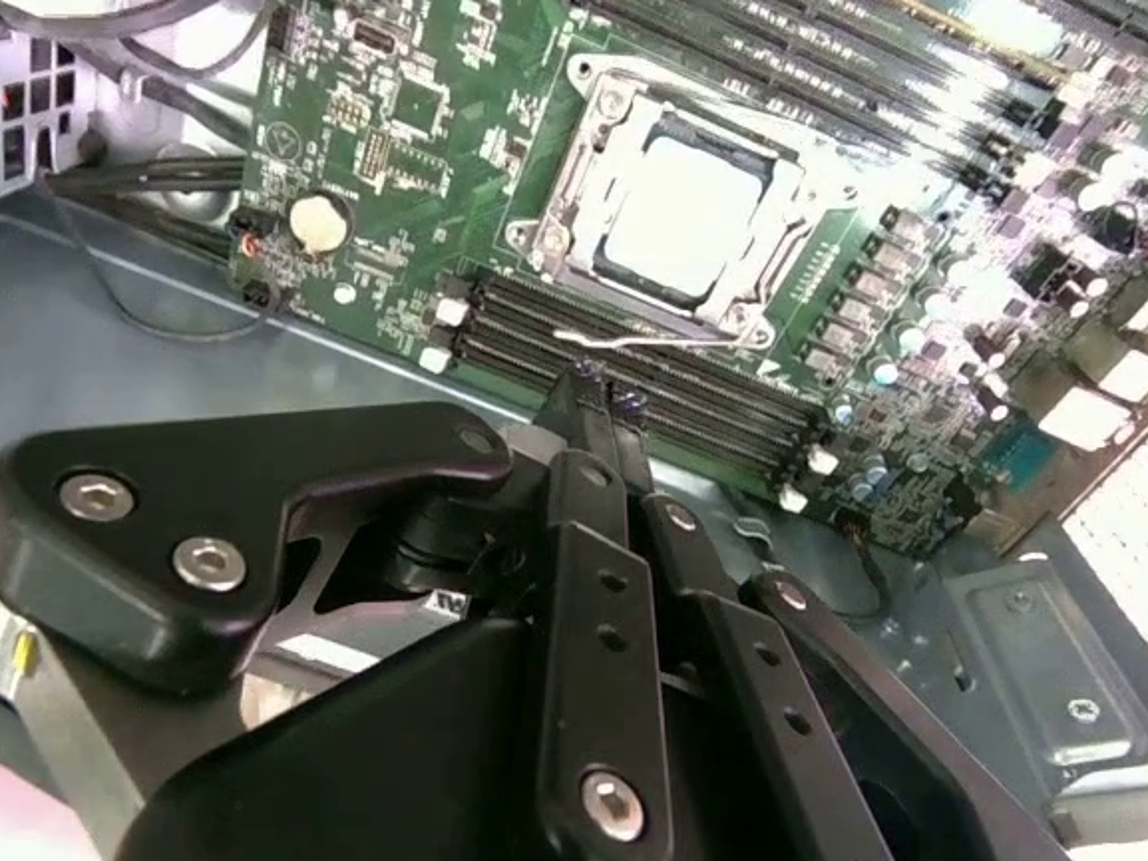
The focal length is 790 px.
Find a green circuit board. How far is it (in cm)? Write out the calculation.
Pixel: (446, 124)
Opposite edges: (243, 231), (1125, 286)
Apparent size = sqrt((1125 - 243)^2 + (286 - 231)^2) = 884 px
True size: about 29.5 cm
Distance = focal length * true size / apparent size = 790 * 29.5 / 884 = 26.4 cm
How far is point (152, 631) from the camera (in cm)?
6.7
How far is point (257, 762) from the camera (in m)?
0.06
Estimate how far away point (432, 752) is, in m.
0.07
